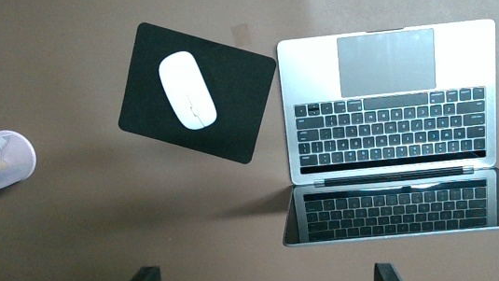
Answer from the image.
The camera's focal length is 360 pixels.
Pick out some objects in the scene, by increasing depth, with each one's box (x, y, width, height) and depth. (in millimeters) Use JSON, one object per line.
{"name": "white computer mouse", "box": [159, 51, 58, 79], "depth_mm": 508}
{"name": "silver laptop", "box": [277, 20, 219, 167], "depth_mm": 516}
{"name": "black mouse pad", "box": [118, 23, 158, 140], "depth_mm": 525}

